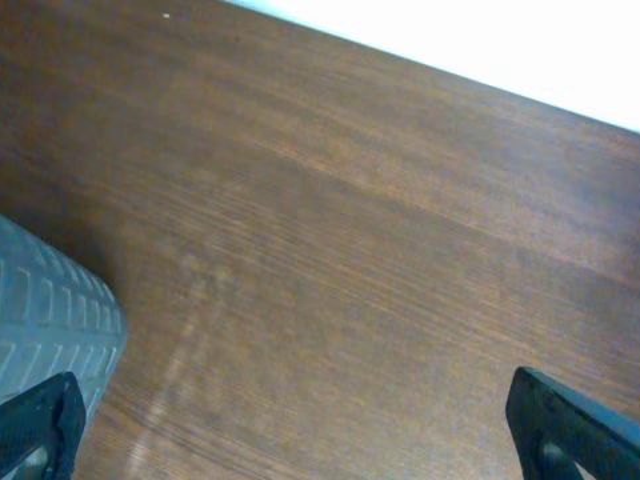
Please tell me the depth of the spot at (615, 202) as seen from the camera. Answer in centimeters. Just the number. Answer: 41.0
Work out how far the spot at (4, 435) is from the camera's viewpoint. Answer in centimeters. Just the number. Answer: 7.1
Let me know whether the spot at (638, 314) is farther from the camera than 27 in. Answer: No.
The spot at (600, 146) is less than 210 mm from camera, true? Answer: No.
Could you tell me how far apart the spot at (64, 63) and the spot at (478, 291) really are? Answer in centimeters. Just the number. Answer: 47.9
